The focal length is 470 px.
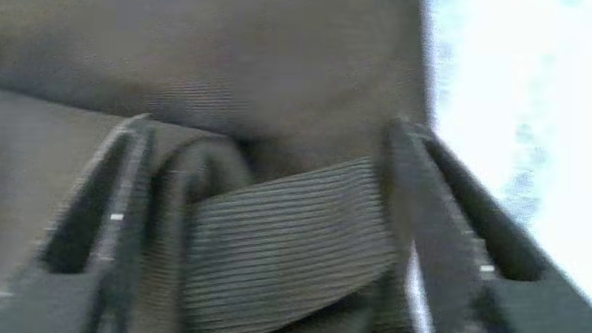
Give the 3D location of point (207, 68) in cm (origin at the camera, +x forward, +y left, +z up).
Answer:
(12.0, 2.3, 2.6)

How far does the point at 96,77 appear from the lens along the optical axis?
127 mm

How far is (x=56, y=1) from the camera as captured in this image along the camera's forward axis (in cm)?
12.2

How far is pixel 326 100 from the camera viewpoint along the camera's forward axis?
114 mm

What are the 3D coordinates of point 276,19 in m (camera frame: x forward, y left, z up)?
(0.115, 0.005, 0.037)

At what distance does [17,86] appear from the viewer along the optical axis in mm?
132

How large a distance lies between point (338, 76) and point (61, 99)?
0.08m

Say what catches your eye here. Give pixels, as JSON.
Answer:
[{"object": "ribbed cuff", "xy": [282, 245]}]

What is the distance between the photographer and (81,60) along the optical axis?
0.414 feet

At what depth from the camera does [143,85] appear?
124 mm

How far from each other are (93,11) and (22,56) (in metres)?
0.03

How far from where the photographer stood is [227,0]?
0.12 meters

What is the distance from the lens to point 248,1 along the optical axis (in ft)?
0.38
